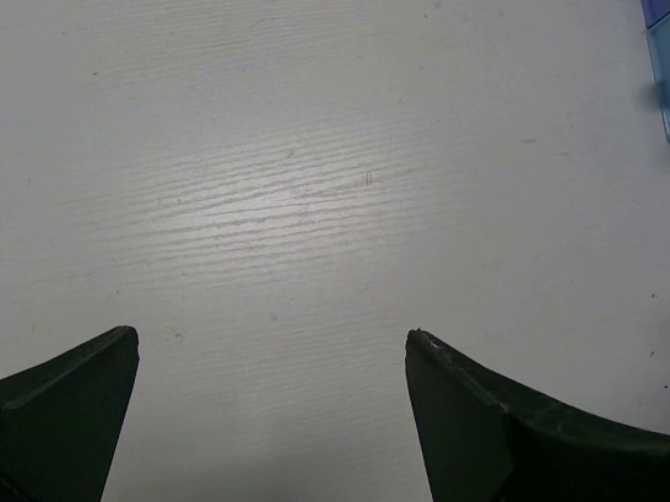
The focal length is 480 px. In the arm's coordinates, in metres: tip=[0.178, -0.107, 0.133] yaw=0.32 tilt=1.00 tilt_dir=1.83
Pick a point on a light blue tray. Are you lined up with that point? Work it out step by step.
Light blue tray: pixel (668, 37)
Going straight down, the gripper lands at: (258, 338)
Error right in the picture: about 0.248 m
Error up in the picture: about 0.183 m
Picture right, in the arm's axes = (cos(yaw), sin(yaw)) = (cos(0.32), sin(0.32)) = (0.949, 0.315)
Picture up, in the arm's axes = (-sin(yaw), cos(yaw)) = (-0.315, 0.949)
Move = error right * picture right + error up * picture up = 0.248 * (0.949, 0.315) + 0.183 * (-0.315, 0.949) = (0.178, 0.252) m
Target = tip + move = (0.178, -0.107) + (0.178, 0.252) = (0.356, 0.145) m
Distance to move = sqrt(0.178^2 + 0.252^2) = 0.309 m
Lined up (within 0.02 m)? 0.309 >= 0.02, so no
